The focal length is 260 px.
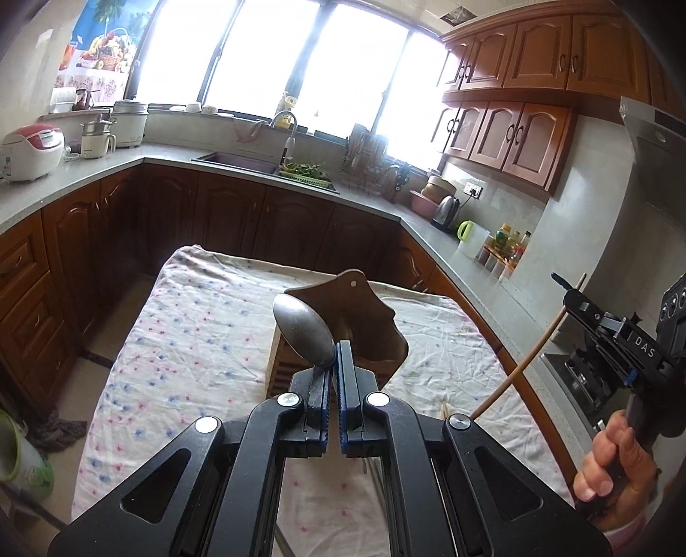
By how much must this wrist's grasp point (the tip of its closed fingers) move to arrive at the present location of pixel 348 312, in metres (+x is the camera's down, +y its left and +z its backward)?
(0.003, -0.023, -0.187)

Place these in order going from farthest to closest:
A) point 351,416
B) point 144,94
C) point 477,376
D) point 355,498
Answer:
1. point 144,94
2. point 477,376
3. point 355,498
4. point 351,416

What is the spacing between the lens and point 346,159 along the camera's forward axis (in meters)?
1.524

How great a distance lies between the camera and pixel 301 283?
58.1cm

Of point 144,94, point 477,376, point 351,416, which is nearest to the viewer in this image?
point 351,416

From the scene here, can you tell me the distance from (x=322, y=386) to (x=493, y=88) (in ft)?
5.007

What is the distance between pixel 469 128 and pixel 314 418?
68.11 inches

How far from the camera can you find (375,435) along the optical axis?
0.216ft

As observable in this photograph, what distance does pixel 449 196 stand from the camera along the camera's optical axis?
56.43 inches

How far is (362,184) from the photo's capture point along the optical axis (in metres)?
1.635

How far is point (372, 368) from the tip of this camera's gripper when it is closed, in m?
0.178

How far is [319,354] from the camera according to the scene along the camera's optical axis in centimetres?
9.9

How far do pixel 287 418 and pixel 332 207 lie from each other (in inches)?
50.92

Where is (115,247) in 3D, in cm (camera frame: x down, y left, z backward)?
(-17.3, 107.8, -100.4)

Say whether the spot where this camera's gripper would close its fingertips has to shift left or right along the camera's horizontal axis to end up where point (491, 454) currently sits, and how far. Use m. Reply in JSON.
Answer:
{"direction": "right", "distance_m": 0.042}

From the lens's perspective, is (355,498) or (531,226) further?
(531,226)

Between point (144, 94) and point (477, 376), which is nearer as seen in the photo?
point (477, 376)

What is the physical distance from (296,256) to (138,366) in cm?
118.2

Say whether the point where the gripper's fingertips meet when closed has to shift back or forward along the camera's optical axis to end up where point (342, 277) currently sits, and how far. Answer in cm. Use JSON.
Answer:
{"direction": "forward", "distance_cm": 16.8}

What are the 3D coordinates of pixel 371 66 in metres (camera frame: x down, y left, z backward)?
(-1.610, -0.307, -1.479)

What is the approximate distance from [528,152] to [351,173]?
1.068 meters

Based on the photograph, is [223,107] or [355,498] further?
[223,107]

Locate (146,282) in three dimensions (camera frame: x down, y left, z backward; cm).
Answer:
(0.5, 111.8, -134.0)

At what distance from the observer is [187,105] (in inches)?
53.34

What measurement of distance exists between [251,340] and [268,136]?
5.070ft

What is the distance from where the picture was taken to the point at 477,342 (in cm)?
60.9

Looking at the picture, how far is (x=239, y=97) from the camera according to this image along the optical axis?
4.981 ft
